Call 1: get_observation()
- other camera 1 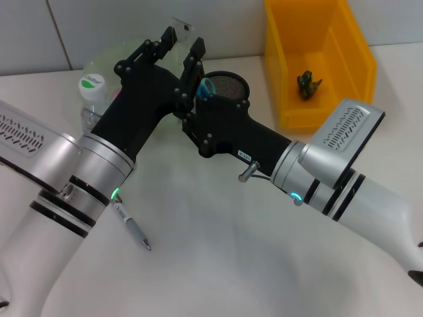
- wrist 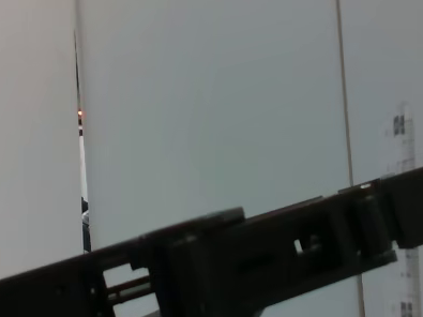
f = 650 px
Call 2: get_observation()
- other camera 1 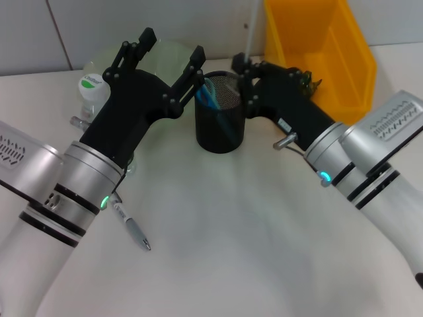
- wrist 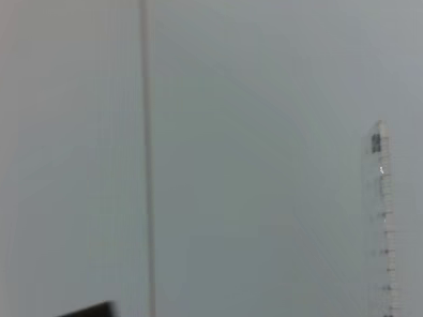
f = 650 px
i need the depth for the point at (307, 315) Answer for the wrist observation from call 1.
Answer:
The camera is 53.8 centimetres from the point at (307, 315).
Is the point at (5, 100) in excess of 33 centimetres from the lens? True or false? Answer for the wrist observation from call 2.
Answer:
true
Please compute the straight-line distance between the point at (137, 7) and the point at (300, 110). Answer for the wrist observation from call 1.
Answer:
The distance is about 26.3 centimetres.
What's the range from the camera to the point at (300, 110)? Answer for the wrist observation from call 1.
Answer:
The depth is 54.6 centimetres.
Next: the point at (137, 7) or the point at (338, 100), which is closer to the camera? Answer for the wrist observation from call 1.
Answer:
The point at (338, 100) sits closer.
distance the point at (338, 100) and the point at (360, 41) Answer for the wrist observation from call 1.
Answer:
The distance is about 4.8 centimetres.
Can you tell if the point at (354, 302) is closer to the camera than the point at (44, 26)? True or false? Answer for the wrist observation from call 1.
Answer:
true
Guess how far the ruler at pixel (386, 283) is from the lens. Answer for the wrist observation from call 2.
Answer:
Somewhere near 41.5 centimetres.
